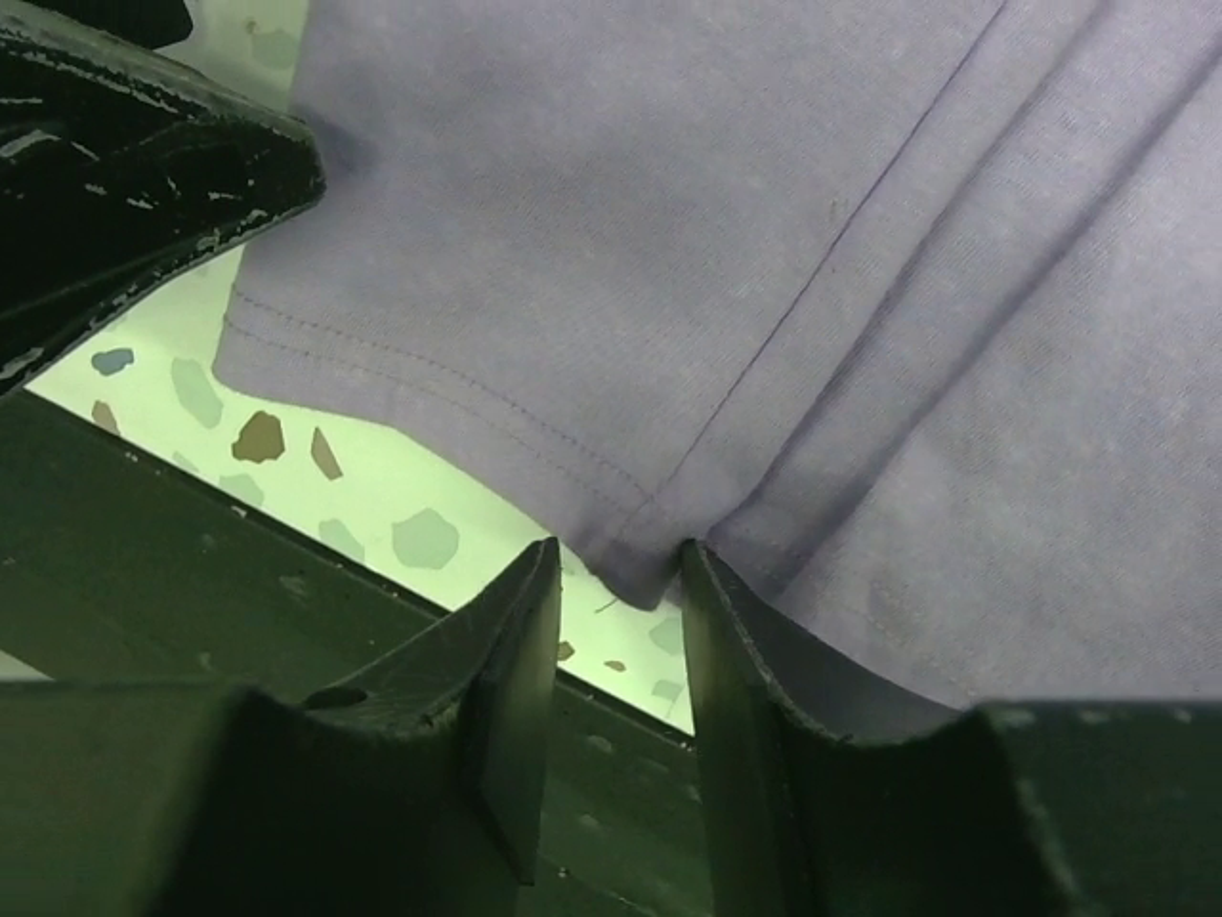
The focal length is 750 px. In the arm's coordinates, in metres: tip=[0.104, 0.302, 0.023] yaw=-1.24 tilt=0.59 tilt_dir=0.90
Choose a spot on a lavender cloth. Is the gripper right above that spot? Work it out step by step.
Lavender cloth: pixel (833, 287)
Spot straight below the gripper: (630, 545)
Offset right in the picture ≈ 0.034 m
Offset up in the picture ≈ 0.054 m
Picture right, in the arm's axes = (cos(yaw), sin(yaw)) = (cos(-1.24), sin(-1.24)) = (0.325, -0.946)
Picture up, in the arm's axes = (-sin(yaw), cos(yaw)) = (0.946, 0.325)
Move = offset right × picture right + offset up × picture up = 0.034 × (0.325, -0.946) + 0.054 × (0.946, 0.325) = (0.062, -0.015) m
Target = tip + move = (0.104, 0.302) + (0.062, -0.015) = (0.166, 0.287) m
Length of the move = √(0.062² + (-0.015)²) = 0.064 m
Lined up (within 0.02 m)? 0.064 ≥ 0.02, so no
